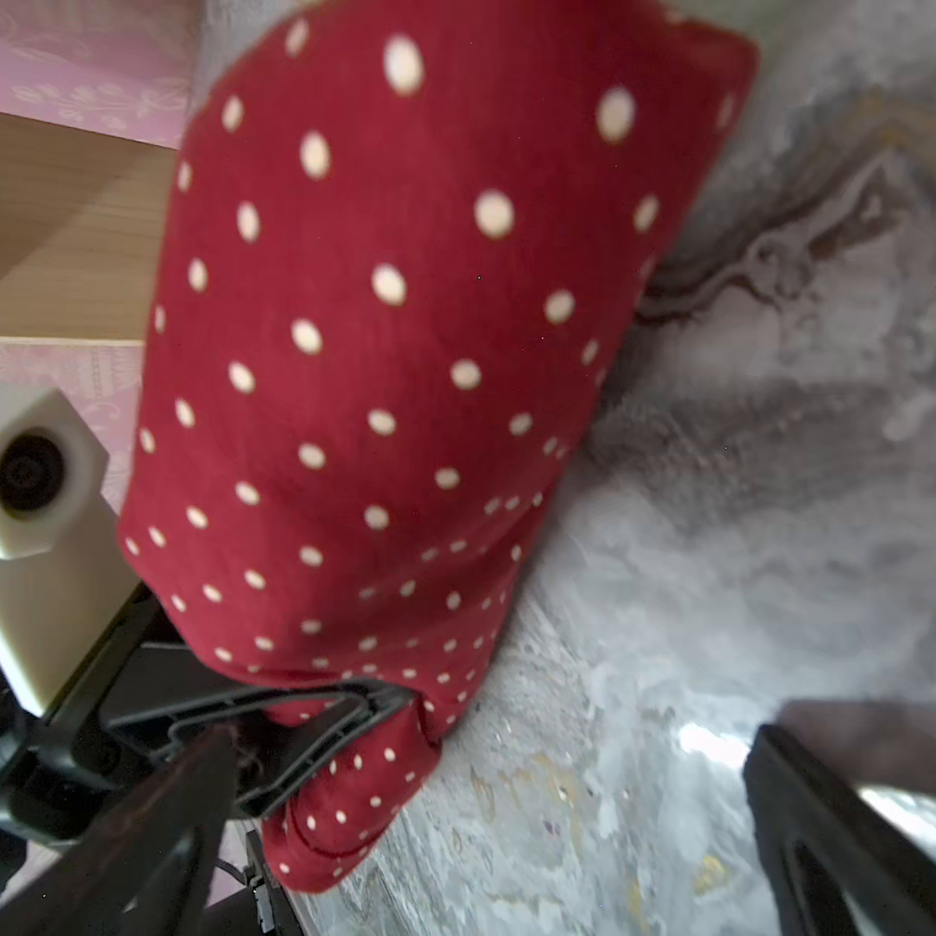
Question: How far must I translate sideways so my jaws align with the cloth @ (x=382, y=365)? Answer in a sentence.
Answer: In the left-right direction, the cloth @ (x=382, y=365) is displaced from the claw by 0.013 m to the left.

